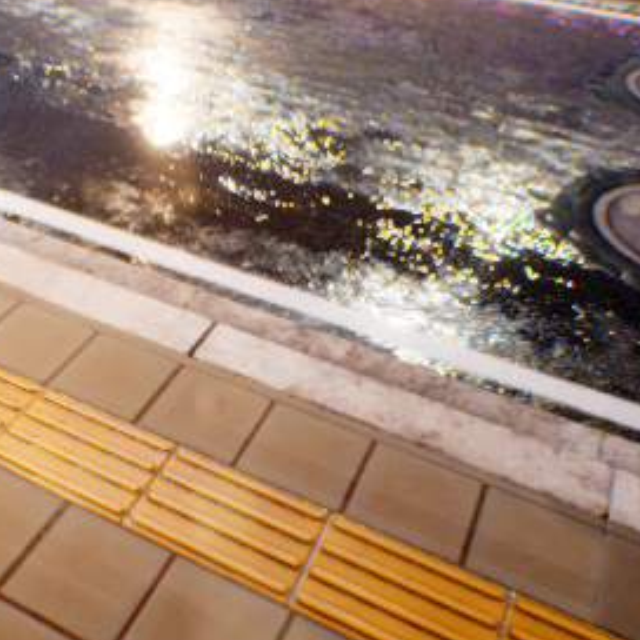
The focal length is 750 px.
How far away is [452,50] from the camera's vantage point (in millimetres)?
5998

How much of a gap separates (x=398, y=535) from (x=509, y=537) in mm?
313

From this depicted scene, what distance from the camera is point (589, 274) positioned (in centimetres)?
377

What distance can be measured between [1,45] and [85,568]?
4.50m

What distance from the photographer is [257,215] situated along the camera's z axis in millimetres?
3795

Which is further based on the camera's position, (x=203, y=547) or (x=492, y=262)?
(x=492, y=262)

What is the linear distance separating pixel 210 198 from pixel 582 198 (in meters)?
2.00

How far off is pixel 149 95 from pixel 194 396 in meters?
2.96

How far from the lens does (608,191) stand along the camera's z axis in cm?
445

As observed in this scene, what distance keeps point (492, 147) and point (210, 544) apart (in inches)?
135

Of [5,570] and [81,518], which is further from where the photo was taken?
[81,518]

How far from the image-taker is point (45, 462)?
2.14 meters

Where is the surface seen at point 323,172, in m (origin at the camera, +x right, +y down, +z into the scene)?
(-0.02, -0.81, 4.23)

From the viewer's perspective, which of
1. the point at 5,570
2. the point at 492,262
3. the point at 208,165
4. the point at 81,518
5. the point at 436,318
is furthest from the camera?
the point at 208,165

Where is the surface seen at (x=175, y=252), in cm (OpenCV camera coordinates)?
(-69, -31, 344)

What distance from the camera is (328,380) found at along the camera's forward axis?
261cm

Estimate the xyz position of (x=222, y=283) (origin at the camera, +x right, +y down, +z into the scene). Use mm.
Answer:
(-453, -160, 3310)

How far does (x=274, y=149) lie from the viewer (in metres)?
4.38

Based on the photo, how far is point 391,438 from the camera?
2.45 metres

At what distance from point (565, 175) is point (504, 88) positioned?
4.05ft

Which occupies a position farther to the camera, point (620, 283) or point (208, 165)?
point (208, 165)

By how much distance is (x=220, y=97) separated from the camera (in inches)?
191

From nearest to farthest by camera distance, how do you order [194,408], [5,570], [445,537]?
[5,570]
[445,537]
[194,408]
